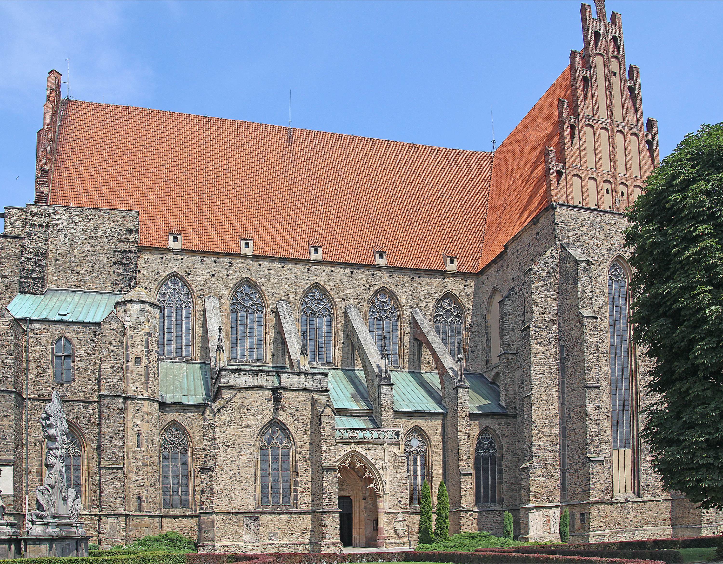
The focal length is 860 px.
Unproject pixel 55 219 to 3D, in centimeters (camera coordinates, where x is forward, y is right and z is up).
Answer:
(3659, -1294, 265)

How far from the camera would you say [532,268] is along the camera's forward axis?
35969mm

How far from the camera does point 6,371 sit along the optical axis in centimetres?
3122

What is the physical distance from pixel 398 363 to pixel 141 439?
1341 cm

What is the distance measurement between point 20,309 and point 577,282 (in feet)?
72.2

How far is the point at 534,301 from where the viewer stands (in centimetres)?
3575

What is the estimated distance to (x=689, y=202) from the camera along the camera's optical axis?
27.3 m

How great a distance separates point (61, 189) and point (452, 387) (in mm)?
19483

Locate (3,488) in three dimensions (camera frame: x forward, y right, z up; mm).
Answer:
(30125, -12489, -7174)

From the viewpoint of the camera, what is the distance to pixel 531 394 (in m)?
35.2

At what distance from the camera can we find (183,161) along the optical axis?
4194 cm

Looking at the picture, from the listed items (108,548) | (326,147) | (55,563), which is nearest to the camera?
(55,563)

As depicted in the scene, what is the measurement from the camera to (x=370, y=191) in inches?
1753

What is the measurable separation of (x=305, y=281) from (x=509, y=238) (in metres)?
9.66

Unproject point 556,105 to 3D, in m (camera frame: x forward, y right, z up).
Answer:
(40.75, 9.18, 8.33)

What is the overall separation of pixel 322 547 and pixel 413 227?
1836 centimetres

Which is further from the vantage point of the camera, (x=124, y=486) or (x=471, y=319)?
(x=471, y=319)

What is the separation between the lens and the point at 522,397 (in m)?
36.2

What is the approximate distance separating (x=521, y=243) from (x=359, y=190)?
9.54 meters

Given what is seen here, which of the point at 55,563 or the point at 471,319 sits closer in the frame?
the point at 55,563

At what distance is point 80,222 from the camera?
1452 inches

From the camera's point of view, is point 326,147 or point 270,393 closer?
point 270,393

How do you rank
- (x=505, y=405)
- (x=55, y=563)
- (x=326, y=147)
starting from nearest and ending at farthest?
1. (x=55, y=563)
2. (x=505, y=405)
3. (x=326, y=147)
